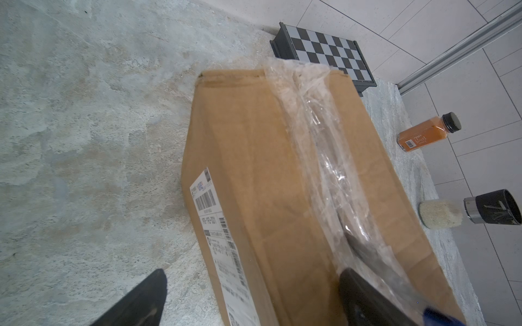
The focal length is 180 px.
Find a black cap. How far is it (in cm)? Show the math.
Pixel: (450, 119)
Edges: (447, 113), (456, 130)
Size in the image = √((456 − 447)² + (130 − 113)²) = 19 px
True size ≈ 4.0 cm
Depth = focal length × true size / size in the image = 180 × 4.0 / 19 = 37.9 cm
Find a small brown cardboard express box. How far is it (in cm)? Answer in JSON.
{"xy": [267, 253], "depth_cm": 7.8}
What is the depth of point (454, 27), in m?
0.46
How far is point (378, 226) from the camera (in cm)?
11.3
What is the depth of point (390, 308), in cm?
6.6
